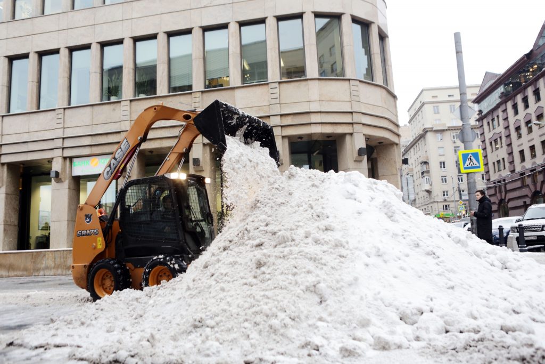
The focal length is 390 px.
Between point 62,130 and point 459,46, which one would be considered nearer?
point 459,46

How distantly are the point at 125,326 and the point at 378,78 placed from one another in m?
14.3

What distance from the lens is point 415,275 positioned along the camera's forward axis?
448 cm

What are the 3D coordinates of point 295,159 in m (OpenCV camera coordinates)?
(0.99, -0.96, 16.64)

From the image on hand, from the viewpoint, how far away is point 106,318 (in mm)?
4824

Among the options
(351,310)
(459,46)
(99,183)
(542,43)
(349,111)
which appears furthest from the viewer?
(542,43)

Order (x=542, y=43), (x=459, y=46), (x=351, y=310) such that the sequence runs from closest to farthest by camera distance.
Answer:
(x=351, y=310) < (x=459, y=46) < (x=542, y=43)

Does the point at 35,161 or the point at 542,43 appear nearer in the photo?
the point at 35,161

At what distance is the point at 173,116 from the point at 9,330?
13.2 feet

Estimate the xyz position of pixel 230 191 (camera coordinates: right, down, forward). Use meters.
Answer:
(-0.71, 0.16, 6.49)

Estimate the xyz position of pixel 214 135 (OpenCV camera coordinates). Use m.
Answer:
(-0.94, -0.76, 6.30)

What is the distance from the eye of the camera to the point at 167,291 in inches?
202

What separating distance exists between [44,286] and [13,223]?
8692 mm

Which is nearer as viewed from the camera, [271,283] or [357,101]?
[271,283]

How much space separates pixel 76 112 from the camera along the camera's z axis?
16.3m

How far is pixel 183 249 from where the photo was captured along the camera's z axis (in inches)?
242

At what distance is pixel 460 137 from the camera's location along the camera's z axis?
11.5 metres

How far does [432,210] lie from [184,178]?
81.0m

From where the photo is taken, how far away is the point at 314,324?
369cm

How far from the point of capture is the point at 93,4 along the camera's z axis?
1712 centimetres

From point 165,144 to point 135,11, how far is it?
6109mm

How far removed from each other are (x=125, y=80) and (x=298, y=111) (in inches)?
290

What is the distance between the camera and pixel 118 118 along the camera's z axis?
15.9m
